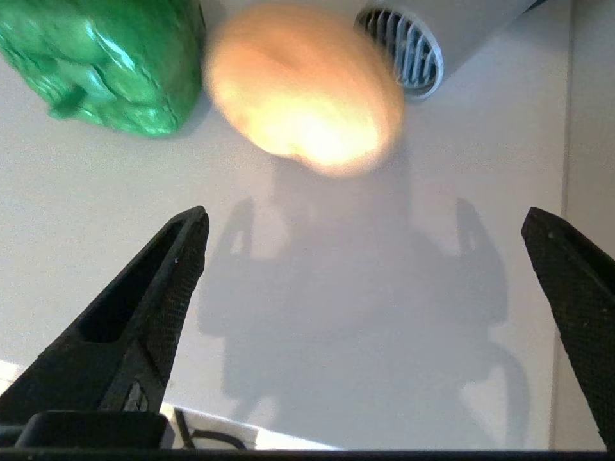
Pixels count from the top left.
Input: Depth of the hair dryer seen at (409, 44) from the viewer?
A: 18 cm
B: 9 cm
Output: A: 18 cm
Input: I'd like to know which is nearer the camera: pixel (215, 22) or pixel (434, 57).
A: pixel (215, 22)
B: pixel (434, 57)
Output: B: pixel (434, 57)
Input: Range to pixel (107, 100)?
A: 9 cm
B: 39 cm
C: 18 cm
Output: C: 18 cm
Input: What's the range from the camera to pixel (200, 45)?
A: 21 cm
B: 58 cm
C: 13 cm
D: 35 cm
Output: A: 21 cm
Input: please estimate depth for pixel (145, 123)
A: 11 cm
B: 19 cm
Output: B: 19 cm
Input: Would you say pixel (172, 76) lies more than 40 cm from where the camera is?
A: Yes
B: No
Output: B: No
